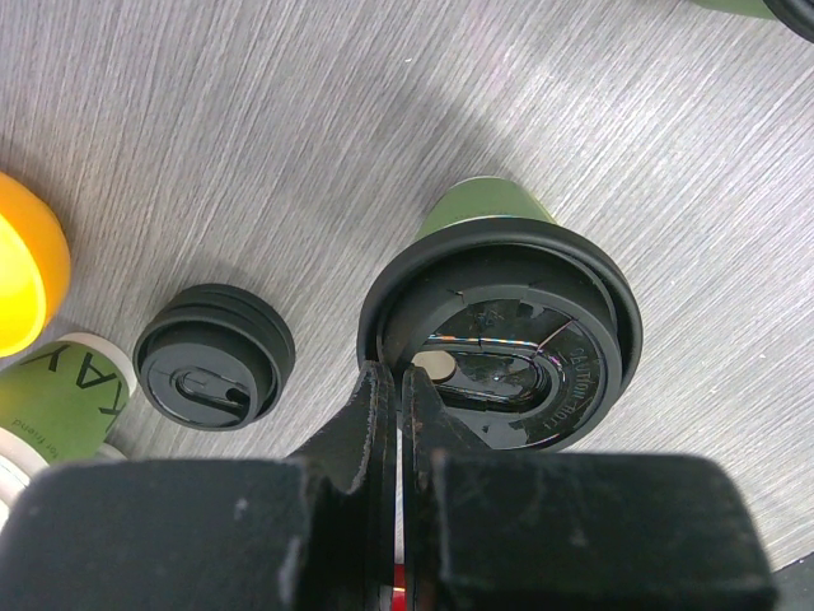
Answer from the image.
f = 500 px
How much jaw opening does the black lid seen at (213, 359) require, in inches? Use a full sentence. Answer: Measured across, the black lid seen at (213, 359) comes to 3.4 inches.
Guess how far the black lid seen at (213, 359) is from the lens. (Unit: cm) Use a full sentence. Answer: The black lid seen at (213, 359) has a depth from the camera of 27.8 centimeters.
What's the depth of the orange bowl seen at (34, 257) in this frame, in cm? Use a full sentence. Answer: The camera sees the orange bowl seen at (34, 257) at a depth of 24.3 centimeters.
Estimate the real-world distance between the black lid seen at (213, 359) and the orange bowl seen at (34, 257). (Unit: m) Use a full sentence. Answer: distance from the black lid seen at (213, 359) to the orange bowl seen at (34, 257) is roughly 0.098 meters
